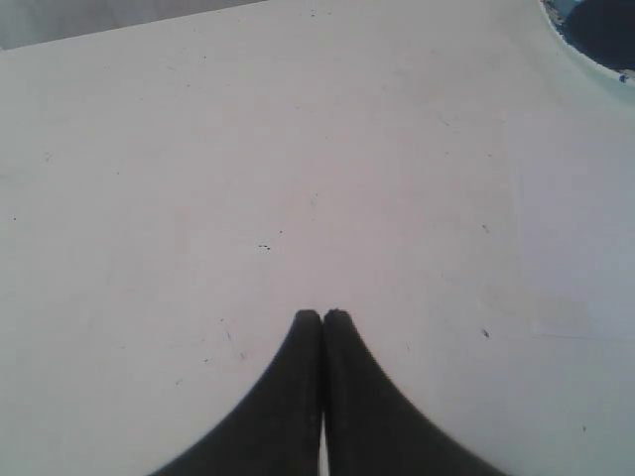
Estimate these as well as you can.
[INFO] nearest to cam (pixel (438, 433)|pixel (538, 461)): pixel (438, 433)
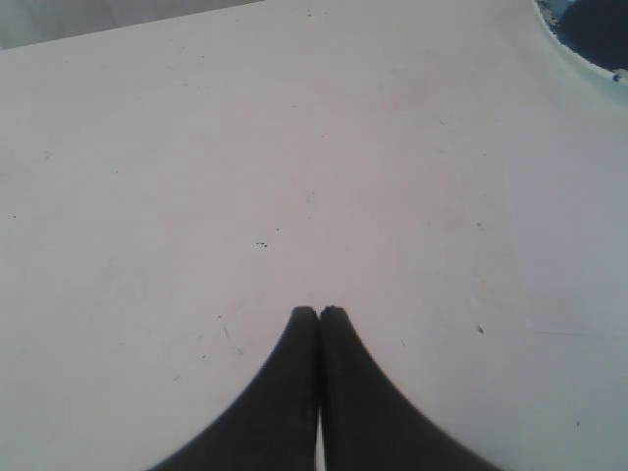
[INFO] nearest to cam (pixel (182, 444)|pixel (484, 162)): pixel (182, 444)
